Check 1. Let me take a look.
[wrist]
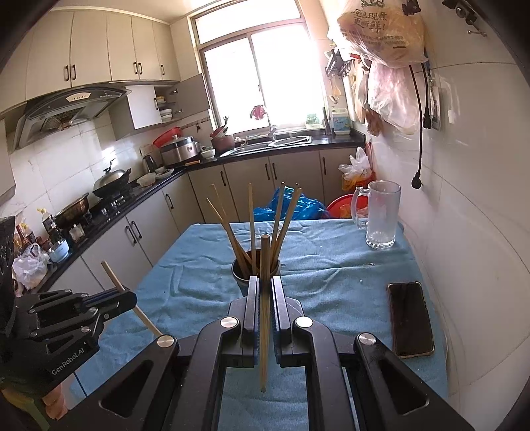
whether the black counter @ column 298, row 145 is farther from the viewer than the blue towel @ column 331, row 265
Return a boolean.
True
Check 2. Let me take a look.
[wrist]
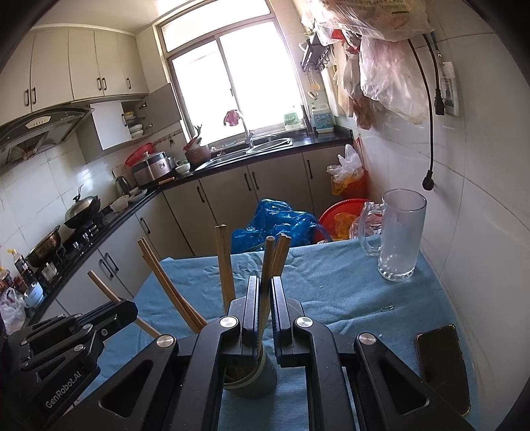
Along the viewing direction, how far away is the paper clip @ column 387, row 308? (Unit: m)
0.272
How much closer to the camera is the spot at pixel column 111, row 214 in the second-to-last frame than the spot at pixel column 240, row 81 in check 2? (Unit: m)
0.500
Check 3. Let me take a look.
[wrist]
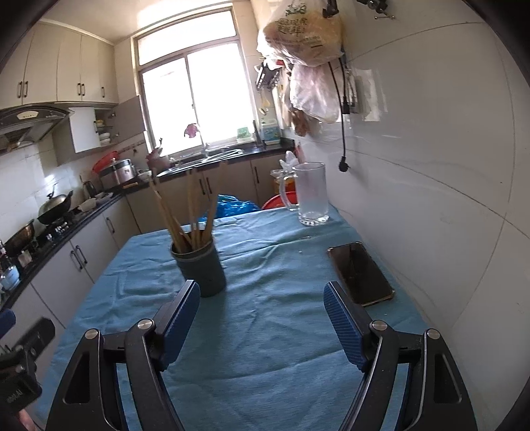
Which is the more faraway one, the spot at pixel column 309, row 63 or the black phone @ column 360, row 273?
spot at pixel column 309, row 63
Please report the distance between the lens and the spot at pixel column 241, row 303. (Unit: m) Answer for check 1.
0.096
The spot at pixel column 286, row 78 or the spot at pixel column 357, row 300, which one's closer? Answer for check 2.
spot at pixel column 357, row 300
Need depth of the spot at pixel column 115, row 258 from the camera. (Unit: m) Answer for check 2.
0.955
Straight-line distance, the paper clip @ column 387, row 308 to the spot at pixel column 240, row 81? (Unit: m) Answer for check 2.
1.962
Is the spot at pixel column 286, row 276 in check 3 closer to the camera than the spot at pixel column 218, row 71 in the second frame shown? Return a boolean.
True
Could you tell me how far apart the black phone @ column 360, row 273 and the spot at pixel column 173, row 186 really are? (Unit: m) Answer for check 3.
1.482
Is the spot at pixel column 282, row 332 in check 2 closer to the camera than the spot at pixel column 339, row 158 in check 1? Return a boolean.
True
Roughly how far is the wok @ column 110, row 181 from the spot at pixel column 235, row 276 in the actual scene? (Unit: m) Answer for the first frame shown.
1.296
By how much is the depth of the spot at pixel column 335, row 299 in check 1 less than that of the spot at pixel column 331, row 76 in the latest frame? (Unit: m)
0.150
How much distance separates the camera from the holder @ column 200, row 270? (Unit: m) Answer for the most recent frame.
0.321
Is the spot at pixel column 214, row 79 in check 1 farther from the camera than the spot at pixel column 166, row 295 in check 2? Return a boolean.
True
